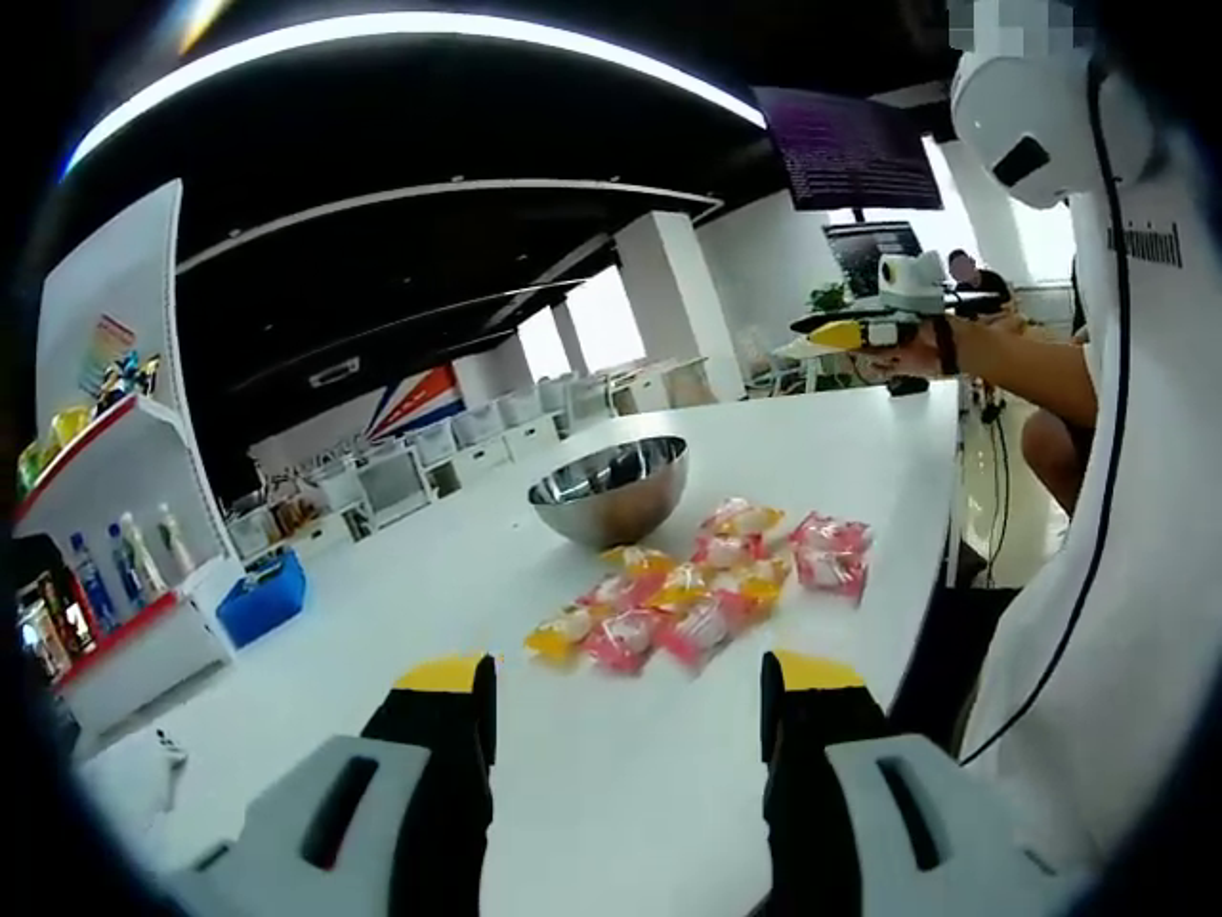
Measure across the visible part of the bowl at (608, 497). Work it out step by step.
True size ≈ 16.1 cm
Opposite edges: (542, 521), (685, 473)
Apparent size = sqrt((685 - 542)^2 + (521 - 473)^2) = 151 px
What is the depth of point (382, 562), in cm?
70.2
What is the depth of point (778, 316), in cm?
456.0
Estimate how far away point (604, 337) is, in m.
5.38
